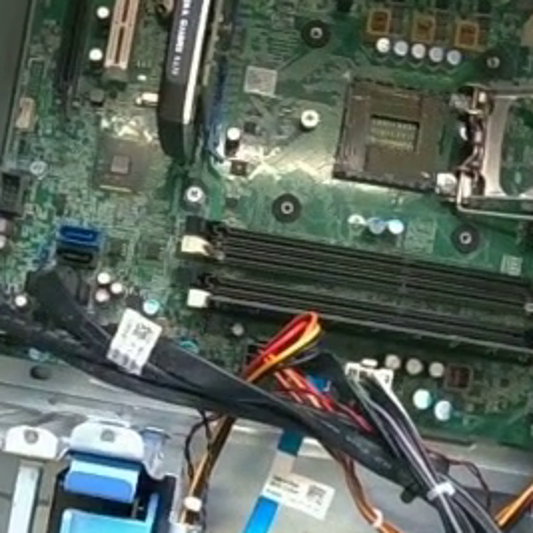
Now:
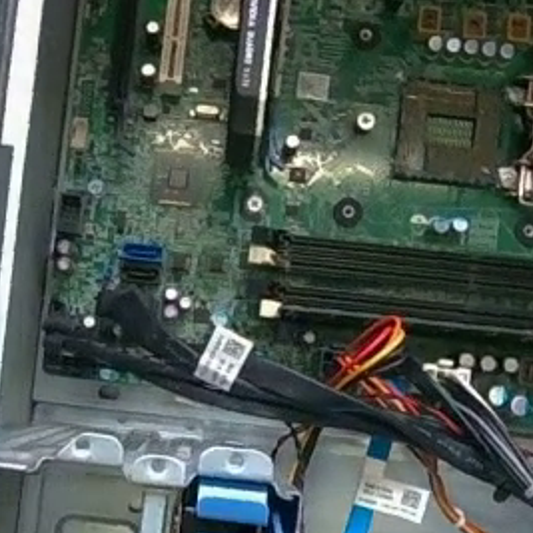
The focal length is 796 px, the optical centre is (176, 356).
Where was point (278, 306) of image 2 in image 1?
[206, 296]
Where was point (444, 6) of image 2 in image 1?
[395, 9]
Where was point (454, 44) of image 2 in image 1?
[401, 48]
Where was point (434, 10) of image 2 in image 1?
[384, 13]
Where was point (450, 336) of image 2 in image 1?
[378, 337]
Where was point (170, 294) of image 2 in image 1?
[103, 278]
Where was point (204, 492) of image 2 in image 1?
[76, 466]
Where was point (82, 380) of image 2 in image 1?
[14, 359]
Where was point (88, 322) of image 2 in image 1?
[20, 301]
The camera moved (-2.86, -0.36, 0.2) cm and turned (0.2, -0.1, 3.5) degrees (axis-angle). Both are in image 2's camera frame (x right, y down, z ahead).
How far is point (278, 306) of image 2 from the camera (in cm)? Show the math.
Match in image 1: (206, 296)
Lens distortion: small
Corrected for the turn = (206, 296) rotated by (-0.2, 0.1, -3.5) degrees = (204, 297)
Parallax in x = 204 - 278 = -74 px
Pixels from centre = 204 - 176 = 28 px
Depth = (focal length · move right - pixels from centre · move ahead) / parallax = (796 · (-2.86) - 28 · 0.2) / (-74) = (-2276.56 - 5.6) / (-74) = -2282.16 / (-74) = 30.8 cm
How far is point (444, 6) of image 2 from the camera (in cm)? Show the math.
Match in image 1: (395, 9)
Lens distortion: small
Corrected for the turn = (395, 9) rotated by (-0.2, 0.1, -3.5) degrees = (375, -1)
Parallax in x = 375 - 444 = -69 px
Pixels from centre = 375 - 176 = 199 px
Depth = (focal length · move right - pixels from centre · move ahead) / parallax = (796 · (-2.86) - 199 · 0.2) / (-69) = (-2276.56 - 39.8) / (-69) = -2316.36 / (-69) = 33.6 cm
